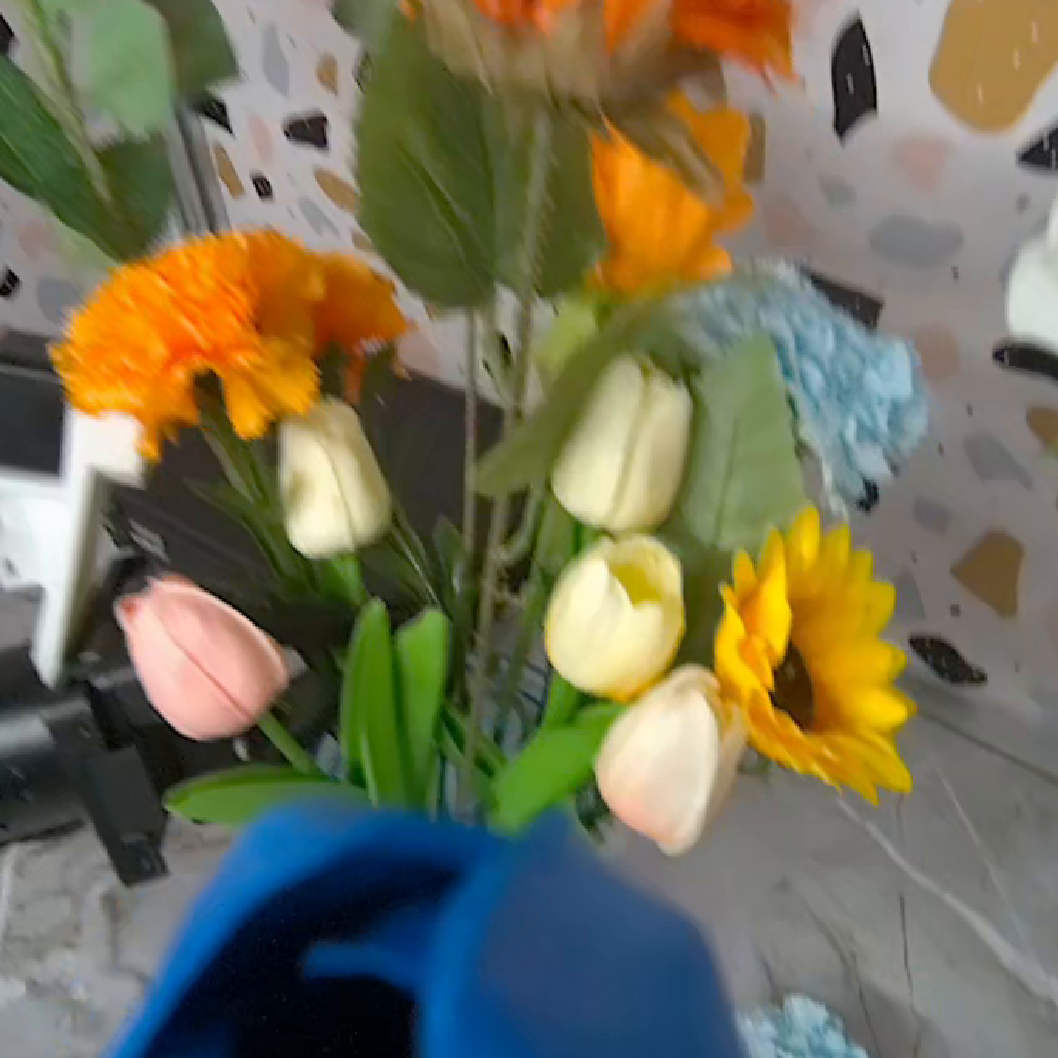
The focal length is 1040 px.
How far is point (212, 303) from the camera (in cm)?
27.2
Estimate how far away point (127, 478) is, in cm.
29.2
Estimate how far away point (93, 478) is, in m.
0.29
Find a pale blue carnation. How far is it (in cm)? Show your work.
Pixel: (853, 371)
Edge pixels: (737, 271), (901, 463)
Apparent size = √((901 − 737)² + (463 − 271)²) = 253 px
Real size ≈ 6.1 cm
Distance from the camera = focal length × real size / apparent size = 1040 × 6.1 / 253 = 25.1 cm
